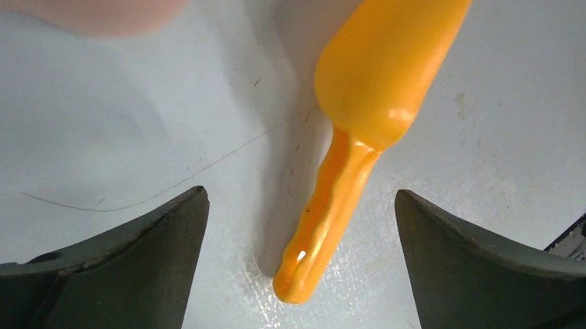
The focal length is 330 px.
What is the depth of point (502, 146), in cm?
31.0
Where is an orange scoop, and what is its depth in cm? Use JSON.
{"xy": [383, 55], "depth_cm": 15.0}
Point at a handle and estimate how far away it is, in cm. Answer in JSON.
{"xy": [351, 157], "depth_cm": 17.7}
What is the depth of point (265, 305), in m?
0.224
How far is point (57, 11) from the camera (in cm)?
12.7
